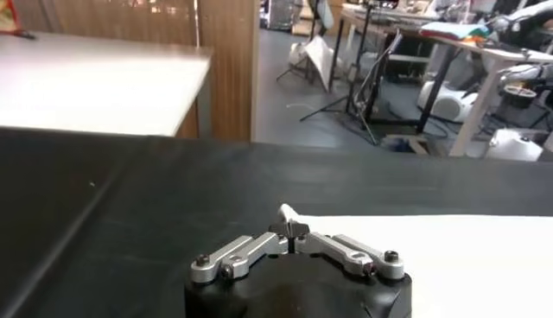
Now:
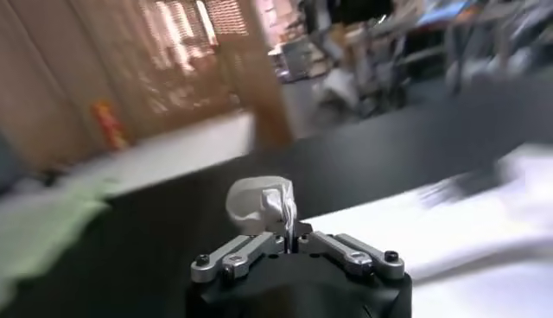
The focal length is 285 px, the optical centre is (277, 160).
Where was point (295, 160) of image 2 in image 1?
[240, 185]
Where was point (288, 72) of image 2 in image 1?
[269, 16]
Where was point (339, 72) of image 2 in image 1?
[322, 42]
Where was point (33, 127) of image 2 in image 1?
out of view
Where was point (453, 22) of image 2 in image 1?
[454, 42]
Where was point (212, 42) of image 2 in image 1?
out of view
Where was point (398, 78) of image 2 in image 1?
[378, 73]
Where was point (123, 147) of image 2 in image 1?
[11, 34]
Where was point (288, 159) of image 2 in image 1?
[230, 178]
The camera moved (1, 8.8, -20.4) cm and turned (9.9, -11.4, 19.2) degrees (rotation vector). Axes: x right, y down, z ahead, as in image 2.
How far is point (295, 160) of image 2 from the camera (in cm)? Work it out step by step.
Match in image 1: (240, 185)
Lens distortion: small
With the camera's turn undone = (240, 185) rotated by (-9.9, 11.4, -19.2) degrees = (315, 237)
Disparity in y = 237 - 160 = 77 px
Pixels from centre = 237 - 160 = 77 px
Depth = (focal length · move down - pixels from centre · move ahead) / disparity = (285 · 8.8 - 77 · (-20.4)) / 77 = (2508 - (-1570.8)) / 77 = 4078.8 / 77 = 53.0 cm
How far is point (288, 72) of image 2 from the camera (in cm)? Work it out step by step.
Match in image 1: (269, 16)
Lens distortion: small
With the camera's turn undone = (269, 16) rotated by (-9.9, 11.4, -19.2) degrees = (288, 73)
Disparity in y = 73 - 72 = 1 px, too small to triangulate
Estimated depth ≈ 640.3 cm
